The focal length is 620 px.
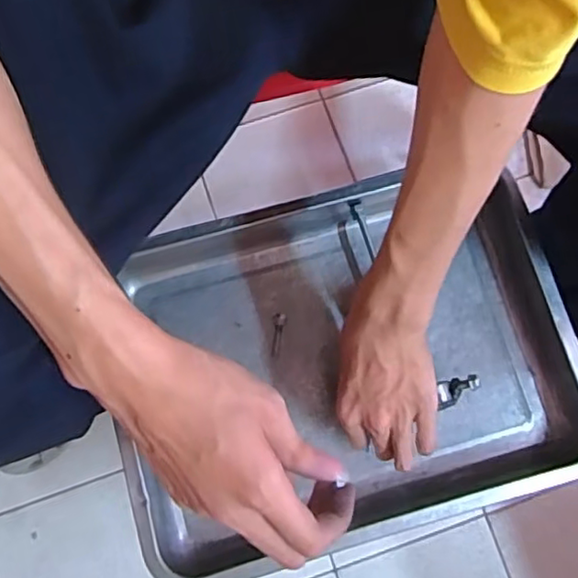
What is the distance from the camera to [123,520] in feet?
2.61

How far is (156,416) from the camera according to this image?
0.31 metres

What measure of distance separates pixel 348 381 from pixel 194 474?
0.19 m

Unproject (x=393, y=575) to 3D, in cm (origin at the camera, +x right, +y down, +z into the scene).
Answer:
(13.1, 35.9, 78.3)

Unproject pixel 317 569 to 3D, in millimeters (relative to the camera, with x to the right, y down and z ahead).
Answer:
(36, 352, 784)

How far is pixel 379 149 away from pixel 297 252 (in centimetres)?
35.3

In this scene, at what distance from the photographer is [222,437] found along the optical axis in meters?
0.31

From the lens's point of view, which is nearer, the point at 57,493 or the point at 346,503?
the point at 346,503

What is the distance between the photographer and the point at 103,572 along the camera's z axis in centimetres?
79.1

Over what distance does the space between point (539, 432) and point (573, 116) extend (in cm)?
28.2

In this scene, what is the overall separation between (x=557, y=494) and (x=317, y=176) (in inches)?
20.77

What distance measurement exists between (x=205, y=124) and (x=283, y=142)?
51.8 cm

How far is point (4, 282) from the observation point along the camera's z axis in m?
0.30

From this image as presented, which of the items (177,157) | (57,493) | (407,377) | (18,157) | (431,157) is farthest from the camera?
(57,493)

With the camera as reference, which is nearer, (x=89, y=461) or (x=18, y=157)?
(x=18, y=157)

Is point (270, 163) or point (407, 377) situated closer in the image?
point (407, 377)

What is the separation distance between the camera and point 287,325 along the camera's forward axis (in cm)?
57.3

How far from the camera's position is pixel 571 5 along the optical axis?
248 millimetres

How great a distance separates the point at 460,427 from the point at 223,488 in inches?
12.42

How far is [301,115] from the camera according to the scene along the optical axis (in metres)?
0.90

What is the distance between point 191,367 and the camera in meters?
0.32

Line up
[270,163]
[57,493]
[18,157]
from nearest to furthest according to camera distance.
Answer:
[18,157], [57,493], [270,163]

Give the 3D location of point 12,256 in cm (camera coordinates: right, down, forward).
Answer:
(-12.8, -1.5, 28.9)
